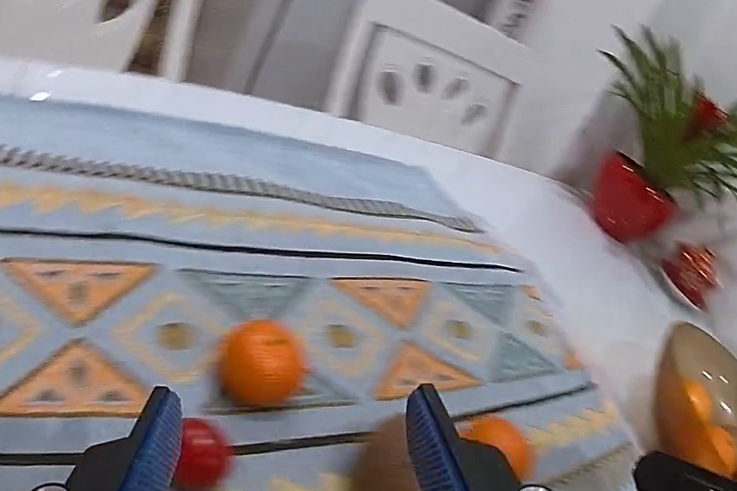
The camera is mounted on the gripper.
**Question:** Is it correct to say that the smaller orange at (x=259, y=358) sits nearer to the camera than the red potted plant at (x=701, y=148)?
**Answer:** yes

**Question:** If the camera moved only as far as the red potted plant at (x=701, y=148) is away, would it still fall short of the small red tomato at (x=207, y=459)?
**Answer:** no

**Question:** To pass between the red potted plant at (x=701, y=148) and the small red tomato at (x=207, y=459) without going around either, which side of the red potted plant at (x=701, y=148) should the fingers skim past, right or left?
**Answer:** left

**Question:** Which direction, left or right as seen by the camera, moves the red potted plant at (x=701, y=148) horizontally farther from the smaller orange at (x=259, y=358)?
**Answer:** right

